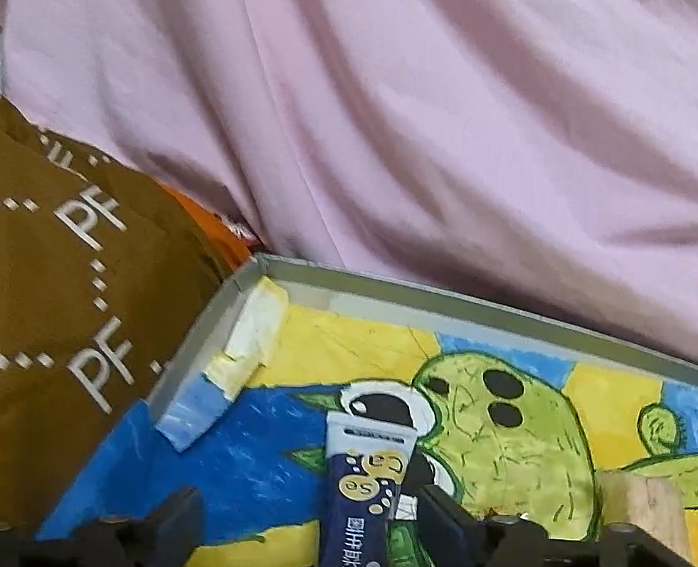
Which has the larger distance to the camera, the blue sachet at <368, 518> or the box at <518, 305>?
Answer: the box
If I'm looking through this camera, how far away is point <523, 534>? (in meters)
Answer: 0.093m
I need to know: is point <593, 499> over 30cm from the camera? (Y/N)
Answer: N
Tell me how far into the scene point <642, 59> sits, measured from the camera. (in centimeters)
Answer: 29.4cm
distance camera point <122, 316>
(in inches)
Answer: 8.1in
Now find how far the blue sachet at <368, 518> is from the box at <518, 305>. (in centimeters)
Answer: 18.1cm
